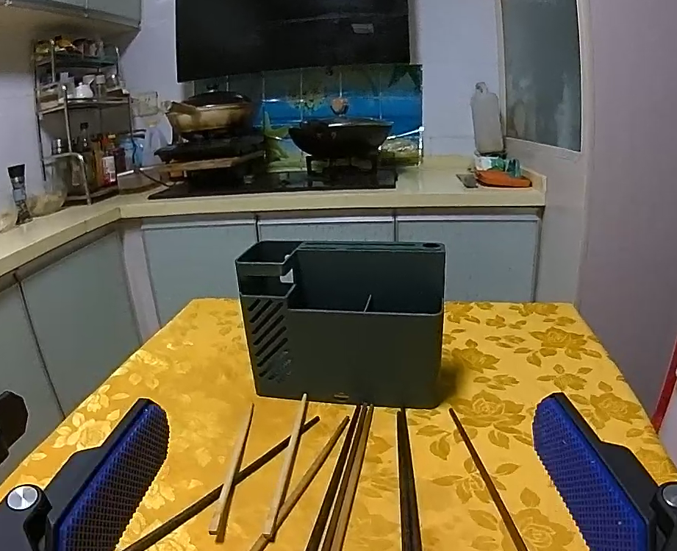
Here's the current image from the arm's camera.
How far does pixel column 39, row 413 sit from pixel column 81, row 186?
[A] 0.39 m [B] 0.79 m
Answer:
B
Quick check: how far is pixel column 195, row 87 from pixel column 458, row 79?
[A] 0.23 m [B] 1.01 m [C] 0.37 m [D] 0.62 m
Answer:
B
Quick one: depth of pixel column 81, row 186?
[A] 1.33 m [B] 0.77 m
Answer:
A
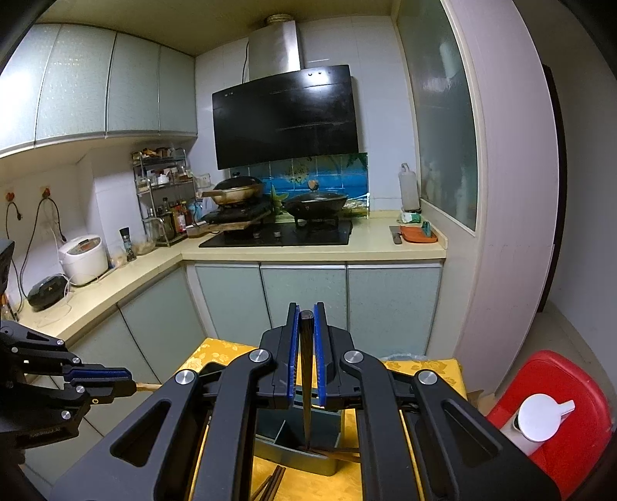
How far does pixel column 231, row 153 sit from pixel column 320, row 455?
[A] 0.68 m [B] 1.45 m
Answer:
B
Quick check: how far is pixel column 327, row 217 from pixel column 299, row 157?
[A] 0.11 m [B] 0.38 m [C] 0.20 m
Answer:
B
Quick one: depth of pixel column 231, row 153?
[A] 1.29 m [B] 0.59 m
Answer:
A
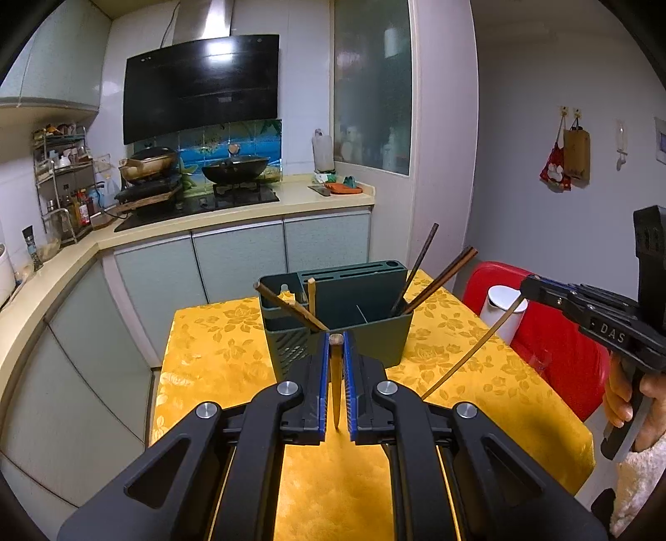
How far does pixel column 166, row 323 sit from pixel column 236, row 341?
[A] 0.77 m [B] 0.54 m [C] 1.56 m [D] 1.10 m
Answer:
A
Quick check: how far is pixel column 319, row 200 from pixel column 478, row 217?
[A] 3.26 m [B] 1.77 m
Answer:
B
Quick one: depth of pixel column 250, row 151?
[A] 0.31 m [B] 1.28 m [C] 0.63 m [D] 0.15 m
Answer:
B
